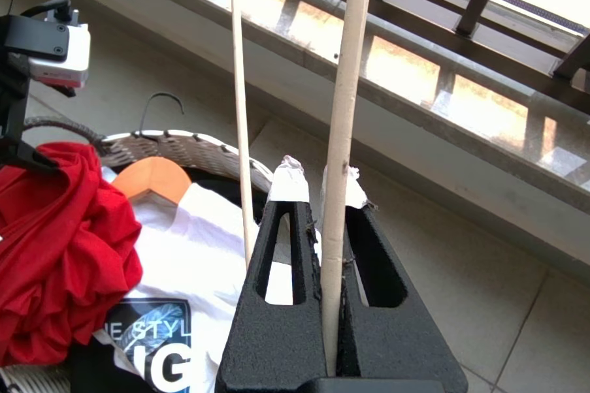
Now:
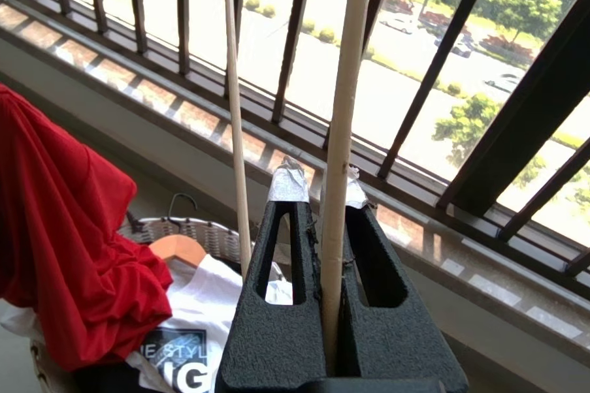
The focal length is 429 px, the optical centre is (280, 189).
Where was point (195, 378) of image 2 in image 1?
[173, 367]
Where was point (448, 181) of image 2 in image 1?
[583, 28]
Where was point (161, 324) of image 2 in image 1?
[127, 295]
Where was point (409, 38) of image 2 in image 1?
out of view
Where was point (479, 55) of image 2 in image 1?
out of view
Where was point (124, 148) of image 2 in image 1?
[122, 18]
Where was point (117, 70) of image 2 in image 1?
out of view
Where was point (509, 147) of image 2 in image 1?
out of view
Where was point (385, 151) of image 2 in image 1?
out of view
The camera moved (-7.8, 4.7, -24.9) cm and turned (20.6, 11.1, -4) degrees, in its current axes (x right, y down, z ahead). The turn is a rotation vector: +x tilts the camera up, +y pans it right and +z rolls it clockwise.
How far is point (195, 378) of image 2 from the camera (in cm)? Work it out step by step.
Match in image 1: (173, 367)
Lens distortion: small
Without the rotation = (173, 367) rotated by (-20.6, -11.1, 4) degrees = (9, 605)
Disparity in y = 605 − 378 = 227 px
Pixels from centre = 605 − 189 = 416 px
Depth = (focal length × move down − pixels from centre × move ahead) ÷ disparity = (429 × 4.7 − 416 × (-24.9)) ÷ 227 = (2016.3 − (-10358.4)) ÷ 227 = 12374.7 ÷ 227 = 54.5 cm
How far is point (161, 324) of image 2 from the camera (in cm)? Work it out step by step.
Match in image 1: (127, 295)
Lens distortion: small
Without the rotation = (127, 295) rotated by (-20.6, -11.1, 4) degrees = (-32, 489)
Disparity in x = -32 − 161 = -193 px
Pixels from centre = -32 − 280 = -312 px
Depth = (focal length × move right − pixels from centre × move ahead) ÷ disparity = (429 × (-7.8) − (-312) × (-24.9)) ÷ (-193) = (-3346.2 − 7768.8) ÷ (-193) = -11115 ÷ (-193) = 57.6 cm
